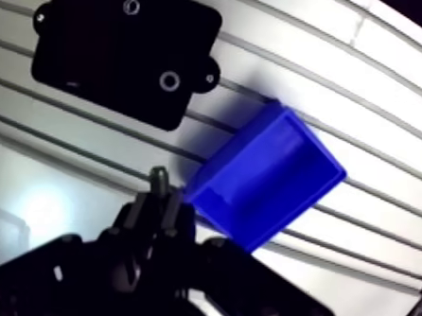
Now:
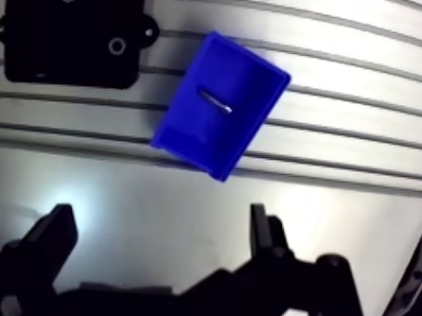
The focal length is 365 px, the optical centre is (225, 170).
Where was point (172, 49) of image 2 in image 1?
[225, 101]
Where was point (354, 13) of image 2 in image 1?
[410, 116]
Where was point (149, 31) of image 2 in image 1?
[209, 77]
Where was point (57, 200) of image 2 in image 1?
[51, 218]
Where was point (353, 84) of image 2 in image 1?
[386, 182]
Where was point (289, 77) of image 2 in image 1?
[344, 172]
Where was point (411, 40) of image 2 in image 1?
out of view
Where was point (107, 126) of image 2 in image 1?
[130, 160]
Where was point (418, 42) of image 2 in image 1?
out of view
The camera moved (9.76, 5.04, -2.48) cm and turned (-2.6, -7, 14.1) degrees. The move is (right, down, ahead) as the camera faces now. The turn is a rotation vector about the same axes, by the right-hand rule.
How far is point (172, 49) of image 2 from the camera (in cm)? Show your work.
Match in image 1: (225, 101)
Lens distortion: too large to triangulate
Estimated depth ~ 44.2 cm
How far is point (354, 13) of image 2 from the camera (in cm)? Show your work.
Match in image 1: (410, 116)
Lens distortion: too large to triangulate
Estimated depth ~ 41.4 cm
